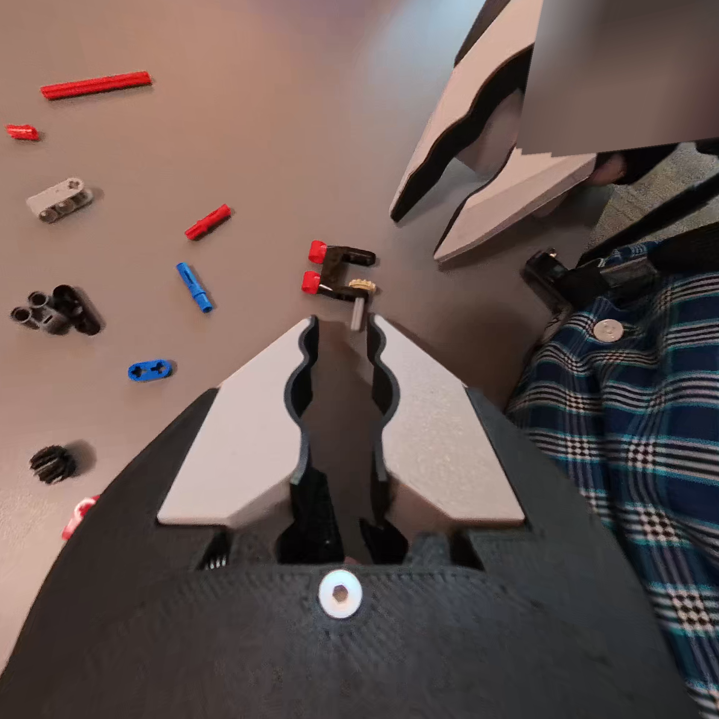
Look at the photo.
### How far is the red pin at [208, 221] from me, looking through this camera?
6.0 in

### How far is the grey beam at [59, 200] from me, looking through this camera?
5.4 in

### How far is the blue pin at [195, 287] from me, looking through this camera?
5.7 in

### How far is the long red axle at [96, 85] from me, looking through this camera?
6.2 in

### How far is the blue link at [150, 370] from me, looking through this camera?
5.3 in

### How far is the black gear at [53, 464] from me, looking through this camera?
4.5 in

